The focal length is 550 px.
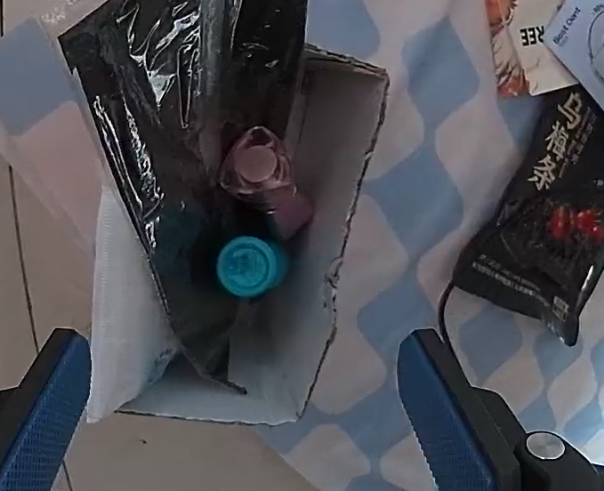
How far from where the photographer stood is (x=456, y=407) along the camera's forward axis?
90 mm

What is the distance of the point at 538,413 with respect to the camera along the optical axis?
0.417 m

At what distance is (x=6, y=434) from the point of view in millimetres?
75

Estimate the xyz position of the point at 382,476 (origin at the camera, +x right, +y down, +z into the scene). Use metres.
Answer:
(0.059, 0.164, 0.364)

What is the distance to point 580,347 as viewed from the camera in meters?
0.408

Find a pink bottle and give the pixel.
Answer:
[260,171]

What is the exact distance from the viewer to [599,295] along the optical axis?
15.49 inches

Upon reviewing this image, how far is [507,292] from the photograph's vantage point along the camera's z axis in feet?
1.099

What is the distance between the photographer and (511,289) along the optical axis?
336mm

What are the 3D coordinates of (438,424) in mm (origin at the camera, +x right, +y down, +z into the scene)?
(25, 33, 95)

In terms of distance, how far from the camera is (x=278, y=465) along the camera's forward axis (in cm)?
33.1

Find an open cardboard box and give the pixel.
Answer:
(353, 162)

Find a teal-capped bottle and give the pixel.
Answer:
(246,266)
